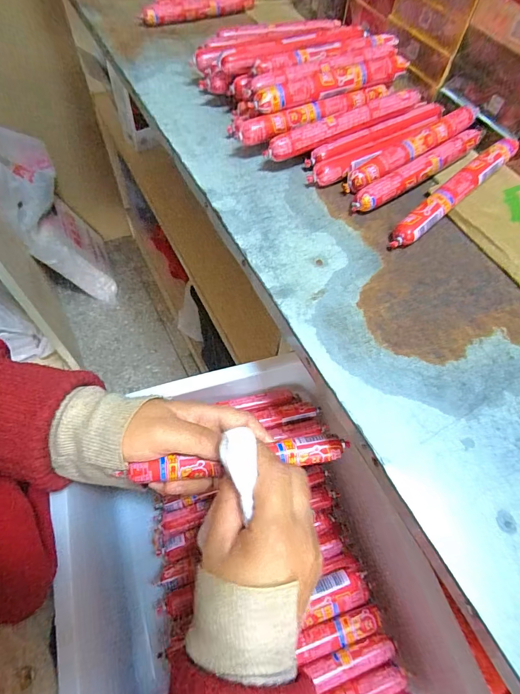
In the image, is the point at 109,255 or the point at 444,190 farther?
the point at 109,255

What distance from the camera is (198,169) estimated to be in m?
0.338

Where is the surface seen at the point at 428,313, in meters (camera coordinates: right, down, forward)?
(0.121, -0.024, 0.269)

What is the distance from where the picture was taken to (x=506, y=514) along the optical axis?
202 mm

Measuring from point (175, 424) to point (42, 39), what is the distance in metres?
1.037

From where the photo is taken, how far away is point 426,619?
30.7cm

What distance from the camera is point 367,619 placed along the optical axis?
0.308m

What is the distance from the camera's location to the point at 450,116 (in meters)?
0.349

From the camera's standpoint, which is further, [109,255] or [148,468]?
[109,255]

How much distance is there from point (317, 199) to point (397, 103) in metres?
0.129

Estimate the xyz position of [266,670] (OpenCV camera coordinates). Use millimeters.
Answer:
(4, 169, 199)

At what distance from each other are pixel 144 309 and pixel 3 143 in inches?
21.49

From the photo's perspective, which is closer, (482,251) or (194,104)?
(482,251)

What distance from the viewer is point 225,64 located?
13.81 inches

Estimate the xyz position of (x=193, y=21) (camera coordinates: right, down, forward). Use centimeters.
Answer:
(-8.7, -42.8, 49.8)

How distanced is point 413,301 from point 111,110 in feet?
3.480

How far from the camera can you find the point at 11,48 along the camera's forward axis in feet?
2.863

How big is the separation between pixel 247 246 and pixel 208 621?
0.242m

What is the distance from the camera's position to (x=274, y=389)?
390 millimetres

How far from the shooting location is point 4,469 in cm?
26.4

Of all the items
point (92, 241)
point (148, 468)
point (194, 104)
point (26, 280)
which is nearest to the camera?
point (148, 468)

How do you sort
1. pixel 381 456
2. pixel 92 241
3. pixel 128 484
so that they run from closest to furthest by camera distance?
1. pixel 381 456
2. pixel 128 484
3. pixel 92 241

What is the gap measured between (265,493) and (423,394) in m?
0.114
